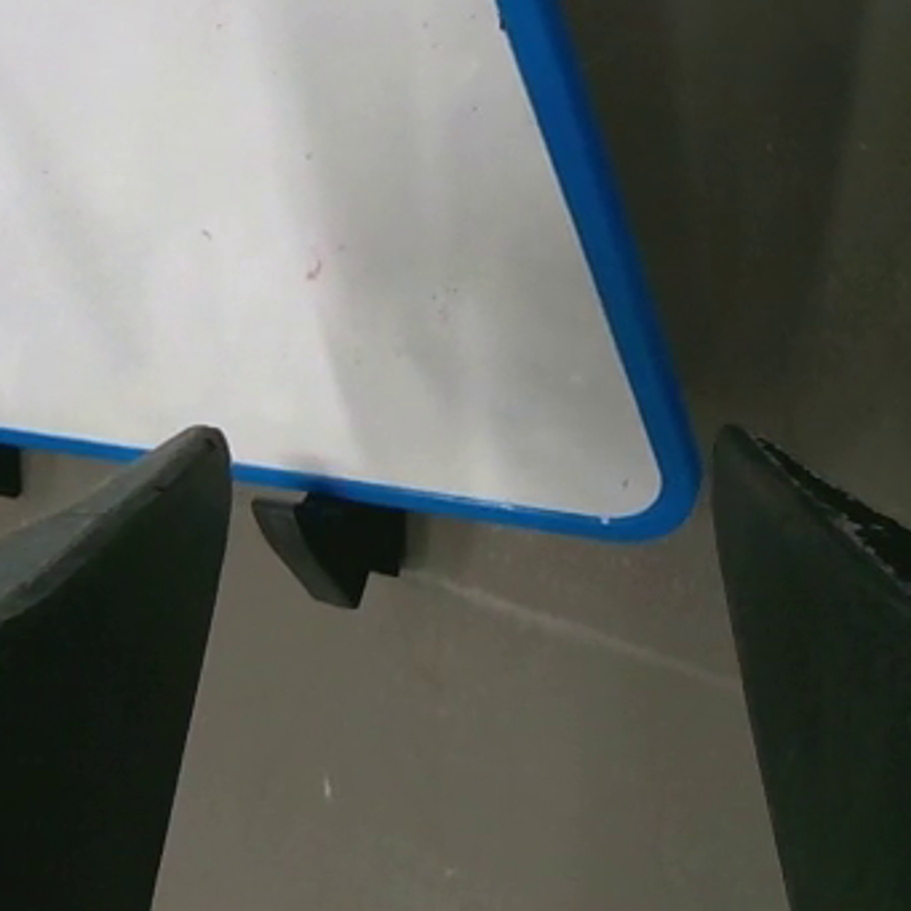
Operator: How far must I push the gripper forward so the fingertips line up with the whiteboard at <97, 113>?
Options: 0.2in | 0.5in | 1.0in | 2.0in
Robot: 2.0in
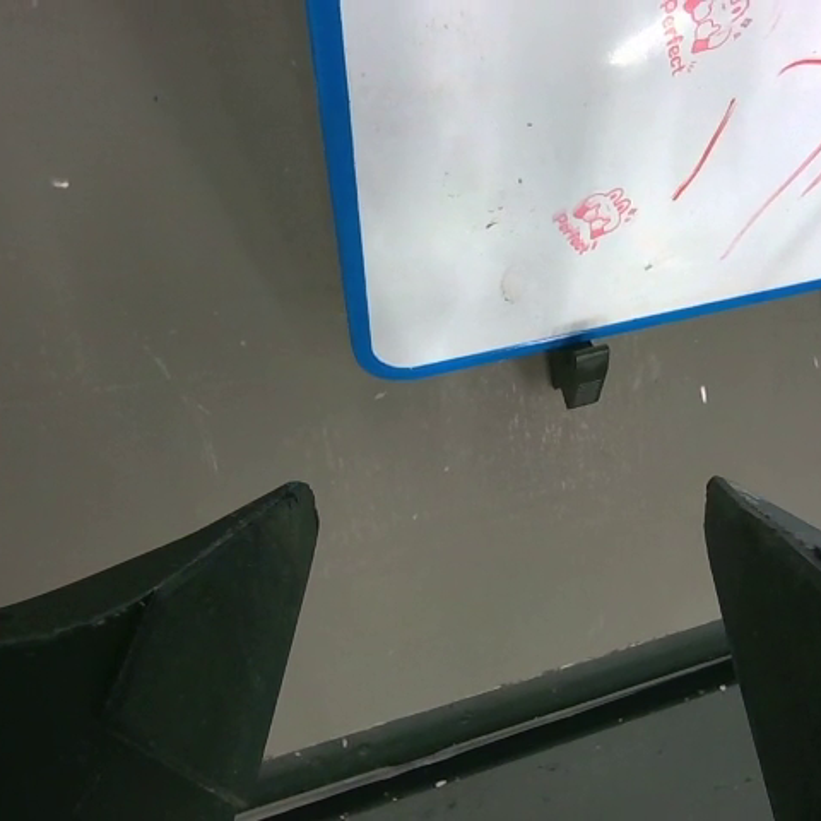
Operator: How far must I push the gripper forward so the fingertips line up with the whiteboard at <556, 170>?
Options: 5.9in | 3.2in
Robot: 3.2in
